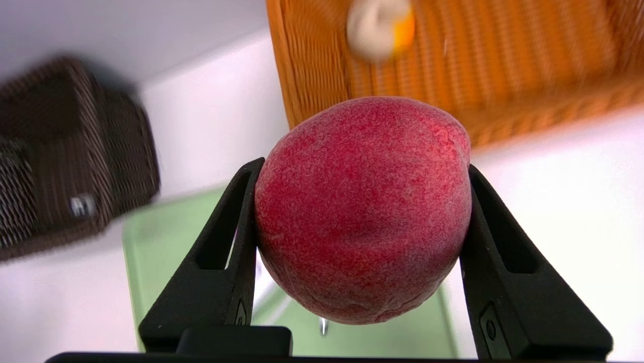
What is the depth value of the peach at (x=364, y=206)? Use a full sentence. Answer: In camera coordinates, the peach at (x=364, y=206) has a depth of 8.3 centimetres.
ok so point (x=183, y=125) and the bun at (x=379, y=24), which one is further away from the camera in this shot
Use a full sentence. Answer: For point (x=183, y=125) versus the bun at (x=379, y=24), the deeper object is point (x=183, y=125).
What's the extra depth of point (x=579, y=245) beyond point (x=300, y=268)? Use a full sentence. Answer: Measured from the camera, point (x=579, y=245) sits behind point (x=300, y=268) by 18.0 centimetres.
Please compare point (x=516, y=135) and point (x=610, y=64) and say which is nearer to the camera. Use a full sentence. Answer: Comparing point (x=516, y=135) and point (x=610, y=64), the smaller distance from the camera belongs to point (x=516, y=135).
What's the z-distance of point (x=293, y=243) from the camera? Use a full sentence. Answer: The distance from the camera to point (x=293, y=243) is 9.0 centimetres.
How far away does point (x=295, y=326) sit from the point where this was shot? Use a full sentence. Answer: In camera coordinates, point (x=295, y=326) has a depth of 35.1 centimetres.
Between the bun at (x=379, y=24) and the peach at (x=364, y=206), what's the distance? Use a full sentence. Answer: The estimated distance from the peach at (x=364, y=206) to the bun at (x=379, y=24) is 24.8 centimetres.
